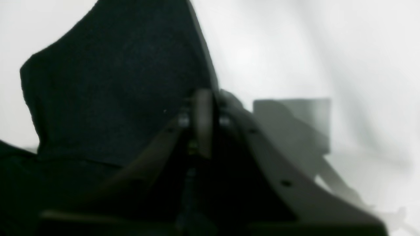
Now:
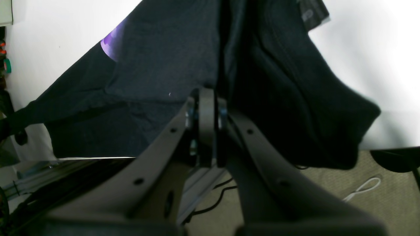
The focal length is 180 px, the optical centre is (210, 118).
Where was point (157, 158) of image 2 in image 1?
on the gripper
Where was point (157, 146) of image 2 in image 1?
on the gripper
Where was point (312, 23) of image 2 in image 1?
out of view
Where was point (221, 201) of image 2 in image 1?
out of view
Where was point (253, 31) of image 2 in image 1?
out of view
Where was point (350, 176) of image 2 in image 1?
out of view
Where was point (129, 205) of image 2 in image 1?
on the gripper
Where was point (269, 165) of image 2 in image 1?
on the gripper
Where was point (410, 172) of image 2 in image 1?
out of view
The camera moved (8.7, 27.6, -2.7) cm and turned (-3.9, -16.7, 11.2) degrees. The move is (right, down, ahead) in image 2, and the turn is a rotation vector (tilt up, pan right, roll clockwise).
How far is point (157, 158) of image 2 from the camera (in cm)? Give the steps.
Match in image 1: it moves with the camera, so can't triangulate
Depth by eye: about 6.7 cm
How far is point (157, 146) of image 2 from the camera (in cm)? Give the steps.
Match in image 1: it moves with the camera, so can't triangulate
Depth by eye: about 7.4 cm
